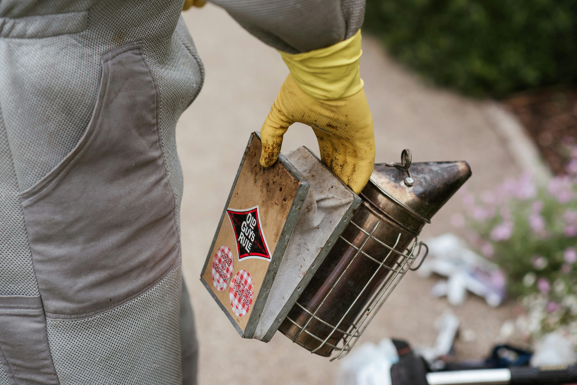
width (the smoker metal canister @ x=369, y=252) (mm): 85
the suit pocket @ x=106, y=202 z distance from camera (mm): 753
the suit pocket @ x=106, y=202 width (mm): 155
